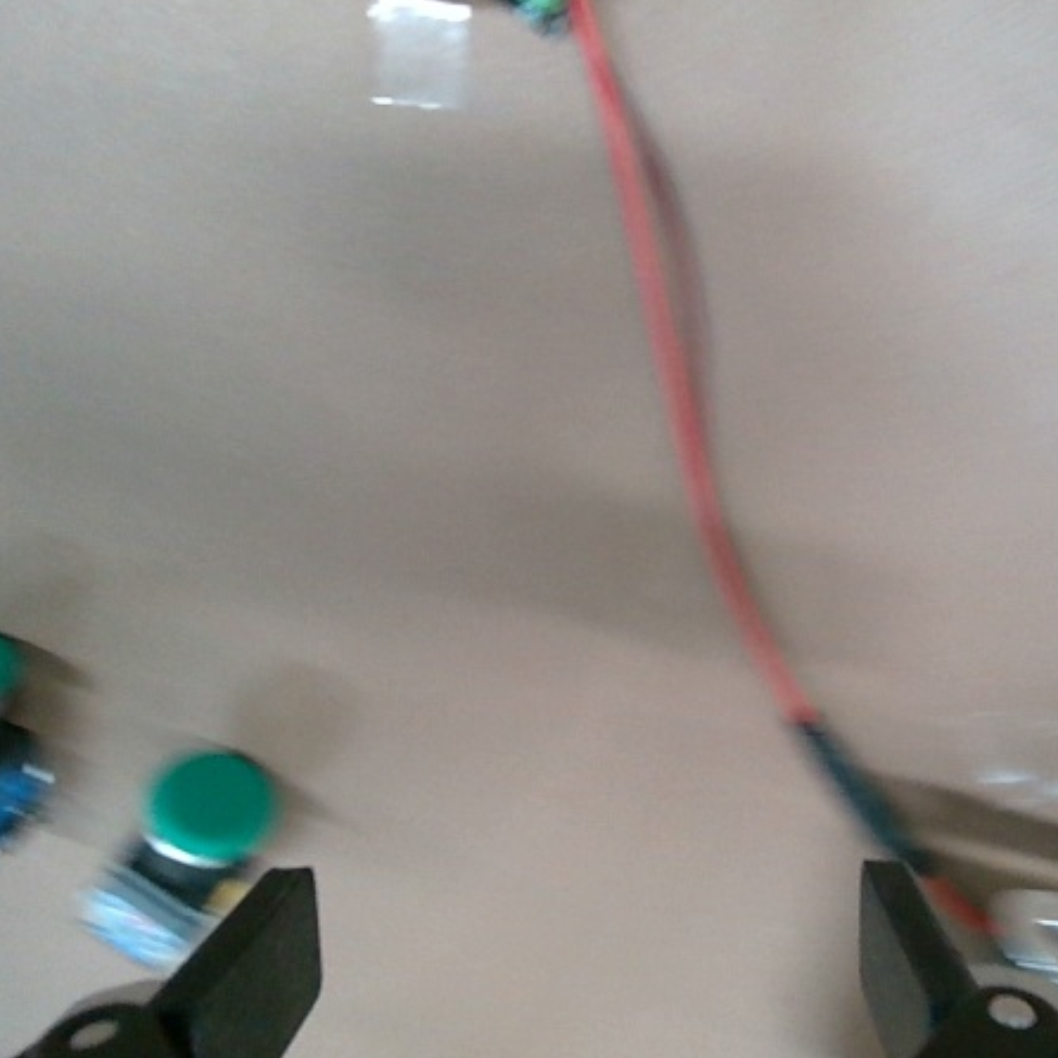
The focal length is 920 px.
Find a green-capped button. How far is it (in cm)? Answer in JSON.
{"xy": [214, 798], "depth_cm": 29.8}
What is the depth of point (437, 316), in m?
0.243
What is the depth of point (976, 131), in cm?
20.4
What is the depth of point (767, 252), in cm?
22.2
